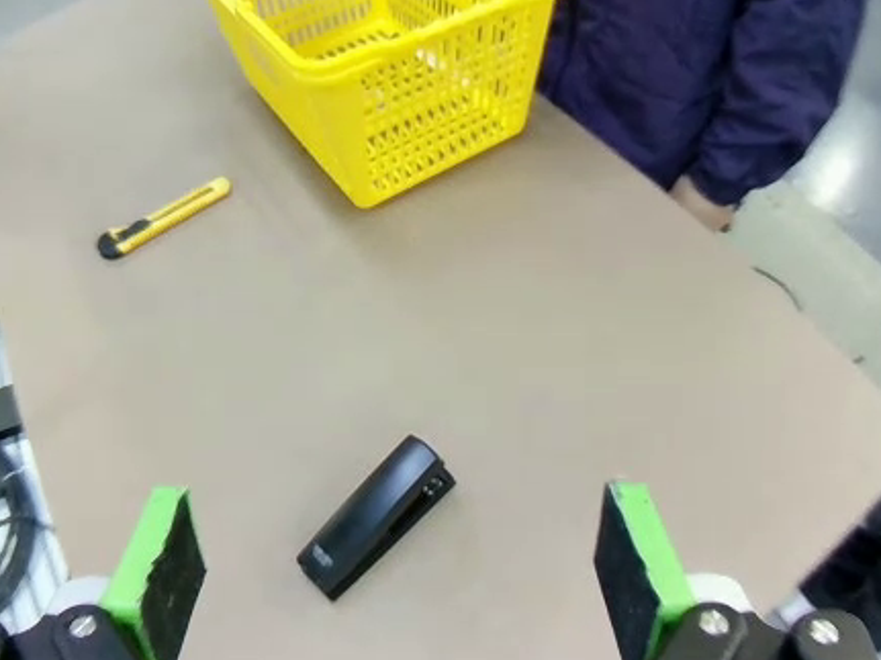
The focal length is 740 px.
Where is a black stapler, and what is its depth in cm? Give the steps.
Location: (409, 483)
Endpoints: (312, 579), (436, 455)
Span in the image = sqrt((436 - 312)^2 + (579 - 455)^2) = 175 px
Actual span: about 11.3 cm
Distance = focal length * actual span / span in the image = 740 * 11.3 / 175 = 47.8 cm
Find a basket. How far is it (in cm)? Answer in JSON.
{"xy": [385, 13], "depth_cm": 86.2}
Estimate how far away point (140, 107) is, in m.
0.840
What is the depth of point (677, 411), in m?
0.513
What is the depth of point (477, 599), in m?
0.448
